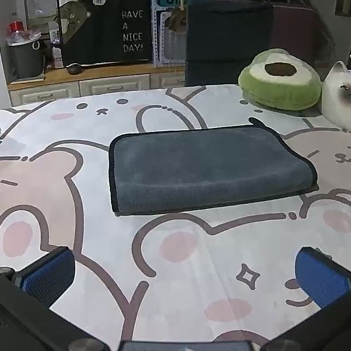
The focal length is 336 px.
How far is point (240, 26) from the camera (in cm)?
129.5
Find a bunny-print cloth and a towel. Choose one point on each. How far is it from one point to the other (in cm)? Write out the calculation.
Bunny-print cloth: pixel (7, 204), depth ≈ 44.8 cm
Towel: pixel (208, 170), depth ≈ 50.0 cm
Difference in the image plane ≈ 30.4 cm
Depth difference = 50.0 - 44.8 = 5.2 cm
Distance = √(difference in the image plane² + depth difference²) = √(30.4² + 5.2²) = 30.8 cm
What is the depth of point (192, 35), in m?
1.26
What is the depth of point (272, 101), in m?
0.66
